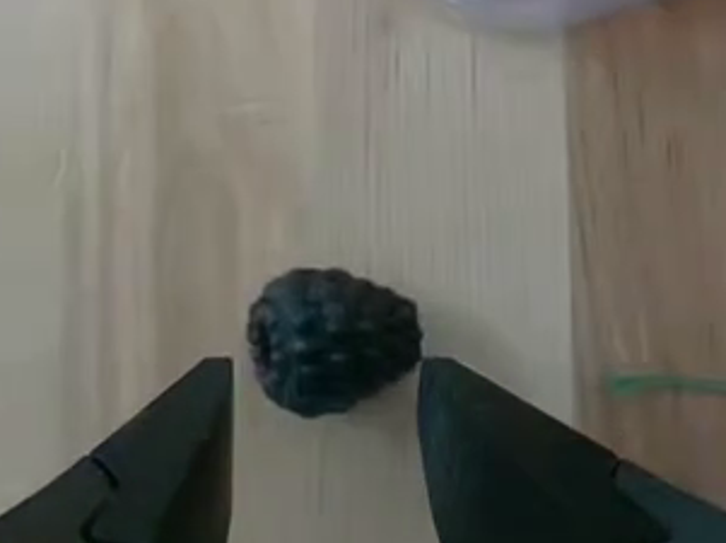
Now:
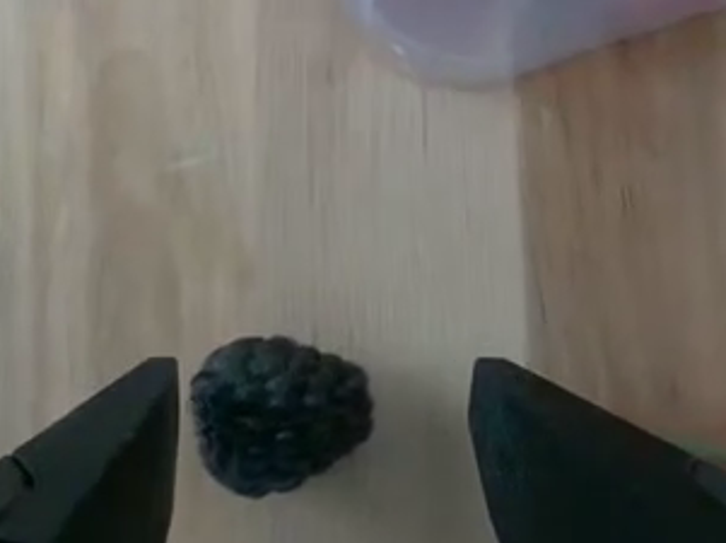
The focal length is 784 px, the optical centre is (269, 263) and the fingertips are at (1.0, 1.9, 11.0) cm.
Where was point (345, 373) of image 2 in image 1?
[396, 305]
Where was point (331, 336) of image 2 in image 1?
[383, 268]
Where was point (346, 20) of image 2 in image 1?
out of view
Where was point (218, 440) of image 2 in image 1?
[275, 364]
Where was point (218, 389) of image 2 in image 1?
[276, 316]
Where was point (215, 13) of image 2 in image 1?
out of view
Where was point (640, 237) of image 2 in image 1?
[682, 183]
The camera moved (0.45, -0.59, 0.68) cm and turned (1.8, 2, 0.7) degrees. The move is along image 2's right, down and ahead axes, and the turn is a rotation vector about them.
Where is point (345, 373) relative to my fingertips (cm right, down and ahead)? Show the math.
Same point in image 1: (396, 305)
Lens distortion: small
With the camera's turn undone = (396, 305) rotated by (-1.8, -2, -0.7) degrees = (369, 328)
Parallax in y = 328 - 373 = -45 px
Pixels from centre = 328 - 263 = 65 px
Depth = (focal length × move down - pixels from centre × move ahead) / parallax = (784 × (-0.59) - 65 × 0.68) / (-45) = (-462.56 - 44.2) / (-45) = -506.76 / (-45) = 11.3 cm
Right of the camera = (x - centre x) × depth / focal length = (345 - 269) × 11.3 / 784 = 1.1 cm
Down from the camera = (y - centre y) × depth / focal length = (373 - 263) × 11.3 / 784 = 1.6 cm
From the fingertips = (right, down, depth) - fingertips = (1.1, 1.6, 11.3) - (1.0, 1.9, 11.0) = (0.1, -0.3, 0.3) cm
Between the fingers? yes
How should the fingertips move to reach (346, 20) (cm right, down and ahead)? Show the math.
Same point in image 1: out of view, so can't triangulate
Depth ≈ 13.2 cm
Right of the camera = (x - centre x) × depth / focal length = (346 - 269) × 13.2 / 784 = 1.3 cm
Down from the camera = (y - centre y) × depth / focal length = (20 - 263) × 13.2 / 784 = -4.1 cm
From the fingertips = (right, down, depth) - fingertips = (1.3, -4.1, 13.2) - (1.0, 1.9, 11.0) = (0.3, -6.0, 2.2) cm
Between the fingers? no
